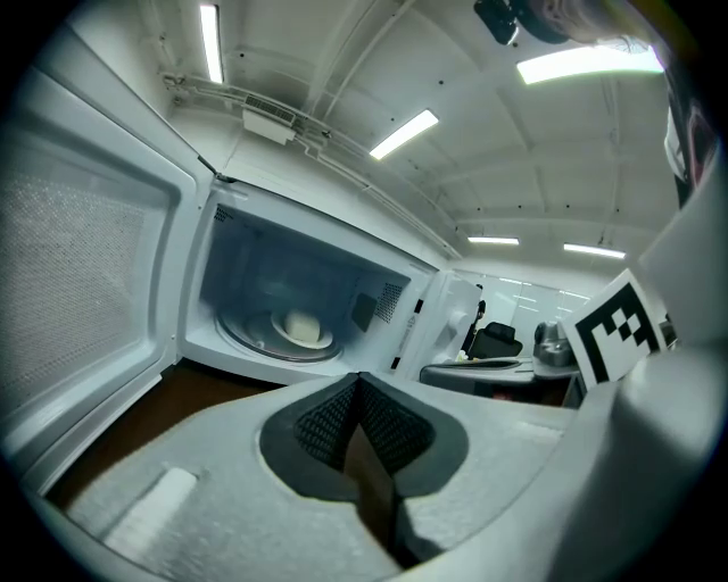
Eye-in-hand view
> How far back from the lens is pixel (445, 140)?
roughly 7.3 ft
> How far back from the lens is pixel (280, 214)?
roughly 0.6 ft
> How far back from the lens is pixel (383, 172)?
roughly 10.5 ft
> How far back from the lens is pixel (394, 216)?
roughly 12.7 ft
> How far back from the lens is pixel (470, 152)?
roughly 7.4 ft
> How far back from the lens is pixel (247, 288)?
roughly 1.3 ft
